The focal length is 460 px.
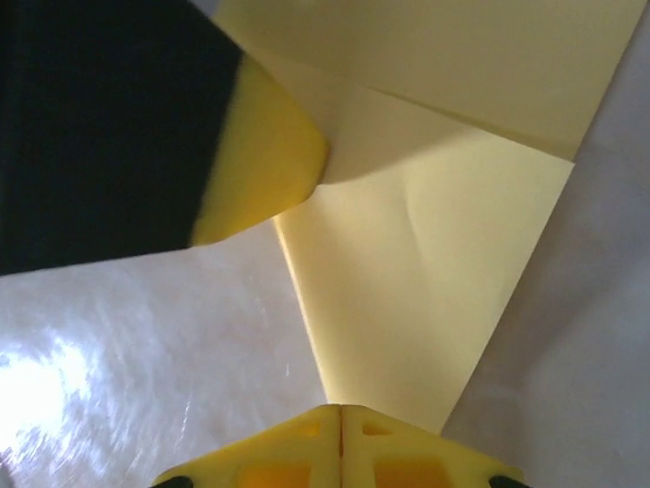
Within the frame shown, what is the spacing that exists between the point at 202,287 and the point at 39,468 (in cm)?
13.0

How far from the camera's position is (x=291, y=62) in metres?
0.118

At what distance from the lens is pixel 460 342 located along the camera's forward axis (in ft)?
0.326

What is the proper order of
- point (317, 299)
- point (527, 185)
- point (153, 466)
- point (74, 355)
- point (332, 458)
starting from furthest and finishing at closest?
point (74, 355) → point (153, 466) → point (317, 299) → point (527, 185) → point (332, 458)

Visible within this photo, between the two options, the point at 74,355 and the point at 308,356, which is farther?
the point at 74,355

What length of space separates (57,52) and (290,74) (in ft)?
0.207

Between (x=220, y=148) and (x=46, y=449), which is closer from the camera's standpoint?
(x=220, y=148)

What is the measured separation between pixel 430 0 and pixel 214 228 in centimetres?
6.7

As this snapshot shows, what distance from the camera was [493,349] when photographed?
0.314ft

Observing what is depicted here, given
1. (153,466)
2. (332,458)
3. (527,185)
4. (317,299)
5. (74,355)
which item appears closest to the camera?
(332,458)

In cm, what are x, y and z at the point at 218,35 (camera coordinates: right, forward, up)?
(-1.7, 7.4, 3.3)

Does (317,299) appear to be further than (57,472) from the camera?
No

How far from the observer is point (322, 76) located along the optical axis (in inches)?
4.48

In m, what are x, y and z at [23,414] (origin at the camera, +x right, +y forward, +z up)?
(-0.130, 0.198, -0.074)

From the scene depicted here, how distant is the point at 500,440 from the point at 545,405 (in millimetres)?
13

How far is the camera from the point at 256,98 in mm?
81

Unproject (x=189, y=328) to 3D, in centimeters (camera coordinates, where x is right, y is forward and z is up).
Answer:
(-4.2, 14.2, -2.6)

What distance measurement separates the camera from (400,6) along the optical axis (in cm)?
10.3

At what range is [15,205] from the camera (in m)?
0.071

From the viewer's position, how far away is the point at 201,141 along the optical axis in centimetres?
7.9

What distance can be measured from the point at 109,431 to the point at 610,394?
0.531ft

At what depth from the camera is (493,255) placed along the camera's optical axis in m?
0.095
